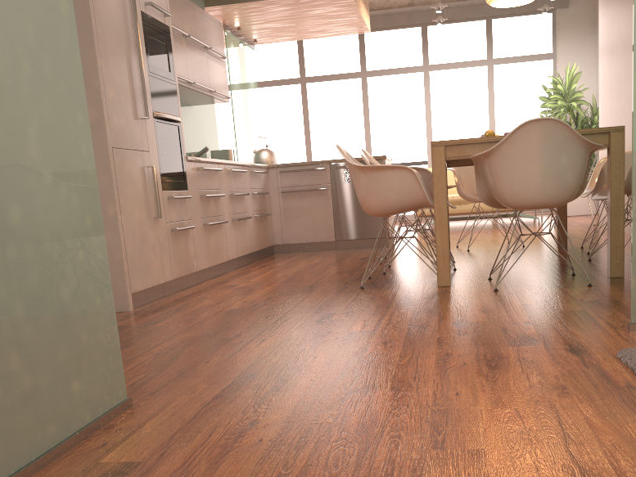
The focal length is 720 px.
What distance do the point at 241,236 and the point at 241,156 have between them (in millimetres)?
3099

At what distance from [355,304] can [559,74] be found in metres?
8.76

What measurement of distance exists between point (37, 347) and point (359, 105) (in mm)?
11063

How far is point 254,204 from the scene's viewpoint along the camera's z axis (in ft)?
22.6

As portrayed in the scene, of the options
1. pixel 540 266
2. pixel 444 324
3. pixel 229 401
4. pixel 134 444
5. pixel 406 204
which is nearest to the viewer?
pixel 134 444

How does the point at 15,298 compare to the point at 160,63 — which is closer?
the point at 15,298

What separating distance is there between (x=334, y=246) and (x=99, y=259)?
5.48 metres

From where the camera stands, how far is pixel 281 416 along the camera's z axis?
1.88 meters

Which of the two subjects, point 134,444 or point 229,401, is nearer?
point 134,444

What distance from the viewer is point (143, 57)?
4.65m

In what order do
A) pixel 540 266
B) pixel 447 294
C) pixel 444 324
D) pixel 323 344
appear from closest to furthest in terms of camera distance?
pixel 323 344, pixel 444 324, pixel 447 294, pixel 540 266

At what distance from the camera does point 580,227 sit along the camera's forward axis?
798 cm

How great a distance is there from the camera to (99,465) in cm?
161

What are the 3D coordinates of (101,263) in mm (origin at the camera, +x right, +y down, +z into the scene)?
(-597, 70, 2024)

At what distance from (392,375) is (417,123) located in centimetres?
1037

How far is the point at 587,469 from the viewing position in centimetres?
136

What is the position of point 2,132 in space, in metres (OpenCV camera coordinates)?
(-0.69, -0.22, 1.65)

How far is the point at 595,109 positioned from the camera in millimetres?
10095

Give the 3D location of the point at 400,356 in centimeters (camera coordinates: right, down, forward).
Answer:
(29, 41, 247)

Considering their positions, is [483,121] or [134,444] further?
[483,121]

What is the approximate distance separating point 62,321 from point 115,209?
2357 mm

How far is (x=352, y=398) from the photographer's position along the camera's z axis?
200 centimetres

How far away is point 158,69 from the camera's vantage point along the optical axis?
4.86 meters
